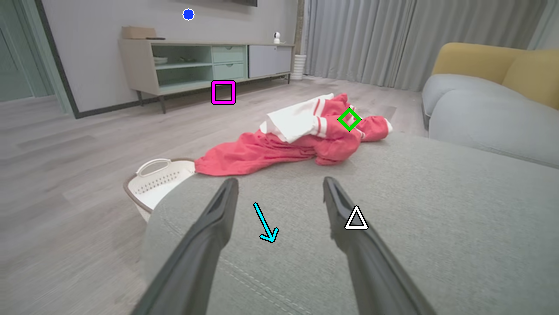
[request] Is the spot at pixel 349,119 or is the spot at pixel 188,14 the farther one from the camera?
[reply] The spot at pixel 188,14 is the farther one.
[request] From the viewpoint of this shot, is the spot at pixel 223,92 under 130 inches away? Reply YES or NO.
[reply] YES
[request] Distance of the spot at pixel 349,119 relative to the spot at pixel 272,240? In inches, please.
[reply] Best guess: 10.0 inches.
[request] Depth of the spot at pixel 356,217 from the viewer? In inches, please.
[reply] About 3.1 inches.
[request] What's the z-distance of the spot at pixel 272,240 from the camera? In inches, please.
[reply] Around 8.8 inches.
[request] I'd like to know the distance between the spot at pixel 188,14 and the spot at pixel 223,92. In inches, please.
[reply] Somewhere around 29.9 inches.
